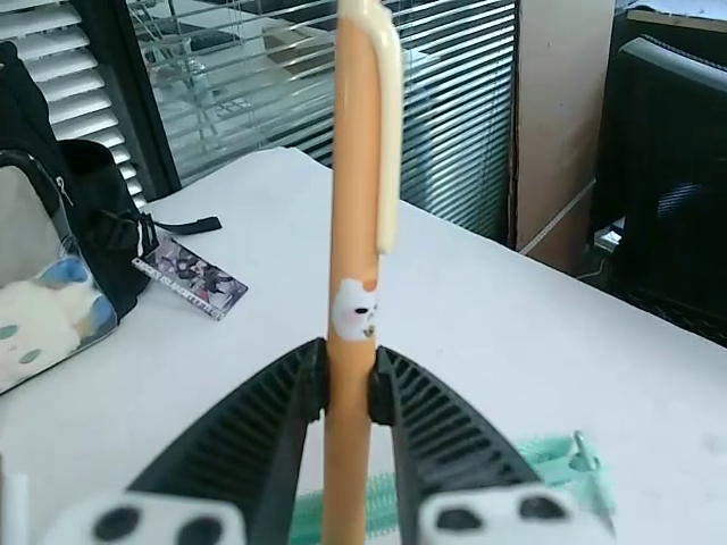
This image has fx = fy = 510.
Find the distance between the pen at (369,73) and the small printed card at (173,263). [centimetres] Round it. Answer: My estimate is 42 centimetres.
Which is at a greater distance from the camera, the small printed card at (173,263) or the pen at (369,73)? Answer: I think the small printed card.
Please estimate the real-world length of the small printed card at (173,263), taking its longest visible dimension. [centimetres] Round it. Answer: Looks like 9 centimetres.
